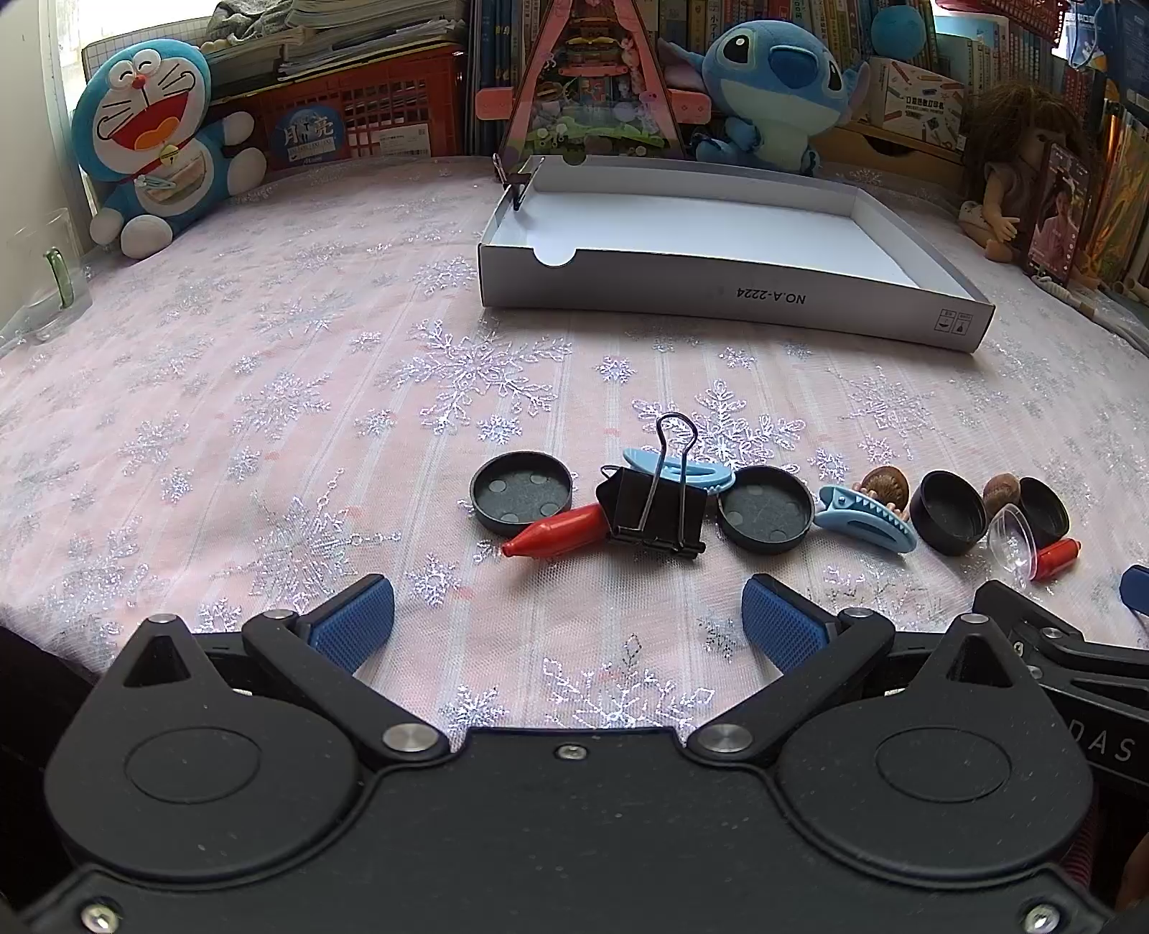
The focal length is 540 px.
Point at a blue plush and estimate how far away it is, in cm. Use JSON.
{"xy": [780, 85], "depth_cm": 37.6}
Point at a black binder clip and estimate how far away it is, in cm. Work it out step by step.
Pixel: (652, 510)
Edges: (602, 483), (692, 485)
Span in the image = sqrt((692 - 602)^2 + (485 - 483)^2) = 90 px
Physical span ≈ 2.8 cm
Distance = focal length * physical span / span in the image = 540 * 2.8 / 90 = 16.8 cm
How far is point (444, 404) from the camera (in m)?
0.214
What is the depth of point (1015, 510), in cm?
15.9
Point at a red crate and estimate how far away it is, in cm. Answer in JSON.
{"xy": [396, 102], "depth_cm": 47.9}
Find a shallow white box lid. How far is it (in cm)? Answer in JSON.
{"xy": [608, 231], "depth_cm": 34.8}
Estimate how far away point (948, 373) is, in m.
0.244
